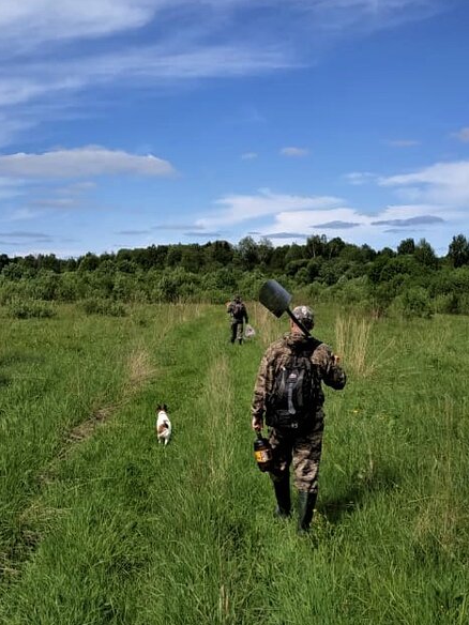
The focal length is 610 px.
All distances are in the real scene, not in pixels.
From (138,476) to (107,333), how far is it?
17.3m

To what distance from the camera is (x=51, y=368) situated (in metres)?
14.2

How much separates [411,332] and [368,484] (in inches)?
731

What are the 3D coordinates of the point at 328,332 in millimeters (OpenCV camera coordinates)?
(3103, 727, 20850)

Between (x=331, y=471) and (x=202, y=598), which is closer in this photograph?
(x=202, y=598)

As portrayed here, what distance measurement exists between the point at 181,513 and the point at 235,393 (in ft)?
20.9

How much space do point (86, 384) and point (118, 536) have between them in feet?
23.0

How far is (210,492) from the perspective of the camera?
6.41 m

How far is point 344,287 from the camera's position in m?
54.1

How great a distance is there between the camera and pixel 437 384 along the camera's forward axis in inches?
496

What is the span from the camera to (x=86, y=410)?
10.8 m

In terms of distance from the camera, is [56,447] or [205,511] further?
[56,447]

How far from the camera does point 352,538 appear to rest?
5298 mm

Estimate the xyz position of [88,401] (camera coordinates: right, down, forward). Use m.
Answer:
(-2.72, 1.68, 11.16)

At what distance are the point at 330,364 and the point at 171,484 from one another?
250 cm

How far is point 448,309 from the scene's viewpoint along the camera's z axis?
154 feet

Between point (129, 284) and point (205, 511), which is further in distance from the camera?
point (129, 284)

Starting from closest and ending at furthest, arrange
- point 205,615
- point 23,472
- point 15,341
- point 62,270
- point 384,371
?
point 205,615, point 23,472, point 384,371, point 15,341, point 62,270

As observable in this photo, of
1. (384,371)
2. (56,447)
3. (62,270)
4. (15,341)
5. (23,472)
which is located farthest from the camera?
(62,270)

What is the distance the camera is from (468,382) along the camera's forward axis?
12.7 metres

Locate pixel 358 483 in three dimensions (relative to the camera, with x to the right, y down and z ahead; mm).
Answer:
(1350, 1904, 6806)

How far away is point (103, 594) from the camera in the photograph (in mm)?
4472

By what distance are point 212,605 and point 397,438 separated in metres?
4.85
